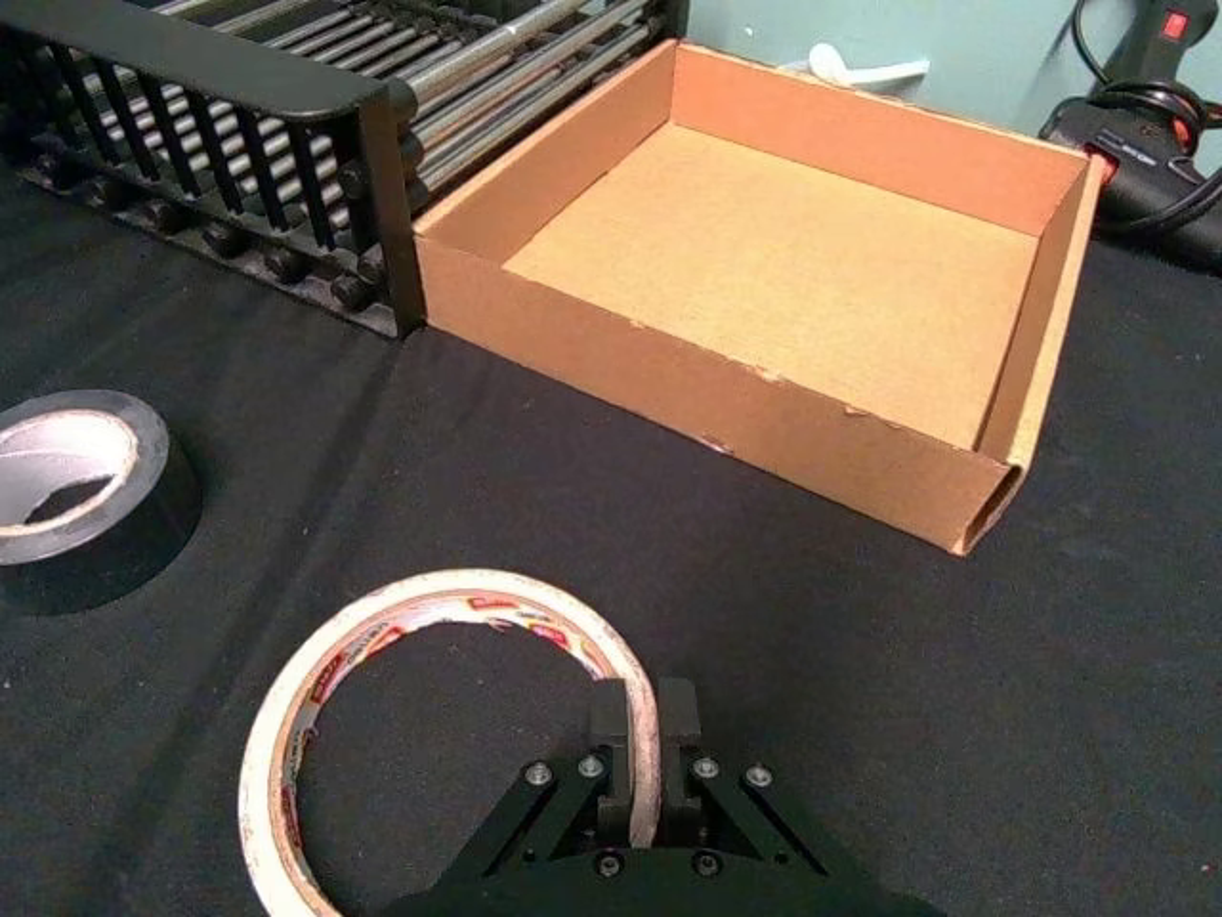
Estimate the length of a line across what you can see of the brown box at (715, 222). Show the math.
Actual span ≈ 20.2 cm
Endpoints: (525, 139), (1054, 370)
Span in pixels = sqrt((1054 - 525)^2 + (370 - 139)^2) = 577 px
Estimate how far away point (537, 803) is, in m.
0.14
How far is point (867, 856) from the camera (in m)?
0.17
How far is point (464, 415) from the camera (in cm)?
24.8
